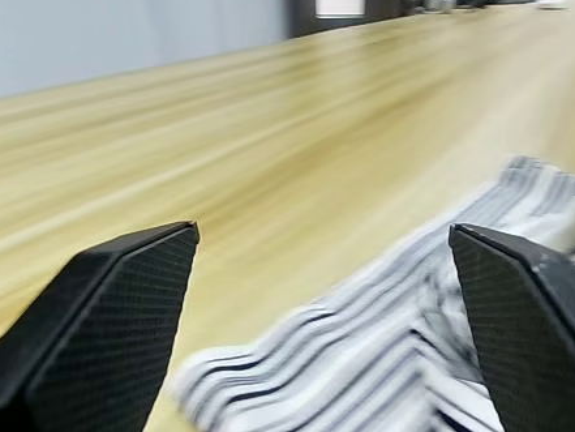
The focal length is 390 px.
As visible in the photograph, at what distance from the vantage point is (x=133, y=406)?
0.073m

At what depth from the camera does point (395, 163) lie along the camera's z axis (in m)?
0.369

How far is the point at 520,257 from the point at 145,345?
7.0 cm

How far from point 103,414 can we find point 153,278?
0.081 feet

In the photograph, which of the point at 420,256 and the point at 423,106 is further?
the point at 423,106

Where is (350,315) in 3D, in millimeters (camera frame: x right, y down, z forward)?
(33, 52, 204)

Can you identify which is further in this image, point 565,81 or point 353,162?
point 565,81

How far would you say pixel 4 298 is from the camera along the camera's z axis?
258 millimetres

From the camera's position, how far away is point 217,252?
0.898ft

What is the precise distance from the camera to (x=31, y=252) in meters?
0.300

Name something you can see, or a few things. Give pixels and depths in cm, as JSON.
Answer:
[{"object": "striped cloth", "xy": [410, 400], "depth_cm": 15.5}]

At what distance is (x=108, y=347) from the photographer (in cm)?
6.6

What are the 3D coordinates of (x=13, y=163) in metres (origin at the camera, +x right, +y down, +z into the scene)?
(-0.294, -0.057, 0.467)

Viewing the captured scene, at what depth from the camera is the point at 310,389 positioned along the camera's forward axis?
168 mm

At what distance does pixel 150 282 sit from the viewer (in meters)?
0.080

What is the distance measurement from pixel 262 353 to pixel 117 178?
28.2 cm

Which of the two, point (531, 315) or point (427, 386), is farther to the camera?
point (427, 386)

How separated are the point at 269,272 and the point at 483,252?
0.594ft
